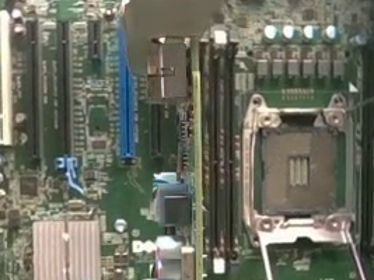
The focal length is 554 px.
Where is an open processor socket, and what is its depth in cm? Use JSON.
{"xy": [300, 167], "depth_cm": 37.4}
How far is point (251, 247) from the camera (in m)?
0.38
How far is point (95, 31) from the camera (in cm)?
36.3
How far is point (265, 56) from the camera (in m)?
0.37
